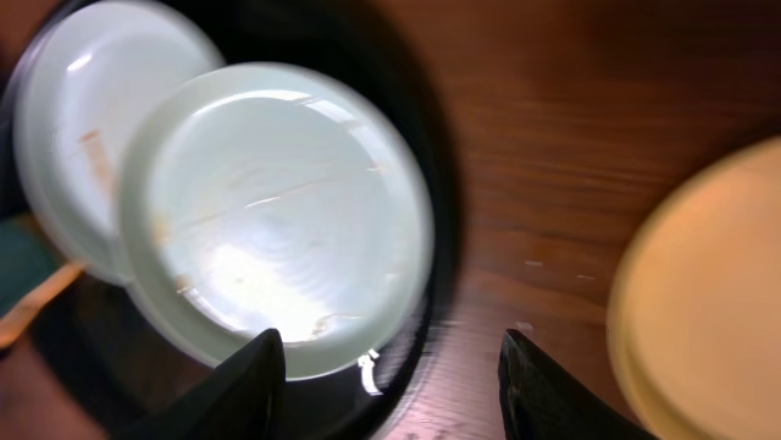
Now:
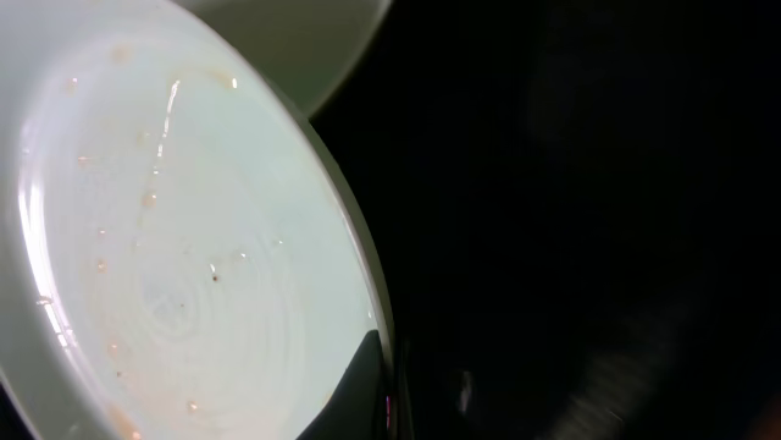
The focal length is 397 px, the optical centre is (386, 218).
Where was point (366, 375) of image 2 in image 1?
on the gripper
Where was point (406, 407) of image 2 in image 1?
on the gripper
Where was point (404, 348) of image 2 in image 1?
on the gripper
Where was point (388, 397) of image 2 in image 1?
on the gripper
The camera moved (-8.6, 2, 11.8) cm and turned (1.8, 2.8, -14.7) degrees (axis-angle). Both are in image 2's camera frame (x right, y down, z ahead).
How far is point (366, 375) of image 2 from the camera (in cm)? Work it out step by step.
Same point in image 1: it moves with the camera, so can't triangulate
Depth by eye ≈ 7.0 cm
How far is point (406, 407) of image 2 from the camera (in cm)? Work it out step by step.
Same point in image 1: it moves with the camera, so can't triangulate
Depth by eye ≈ 6.1 cm
